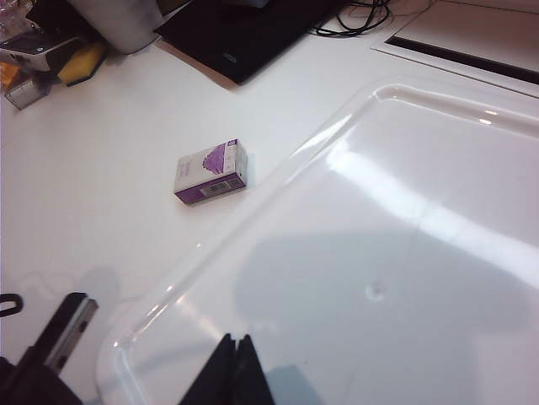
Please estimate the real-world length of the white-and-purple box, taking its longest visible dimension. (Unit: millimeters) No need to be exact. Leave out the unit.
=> 79
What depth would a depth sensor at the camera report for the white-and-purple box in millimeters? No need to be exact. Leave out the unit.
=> 392
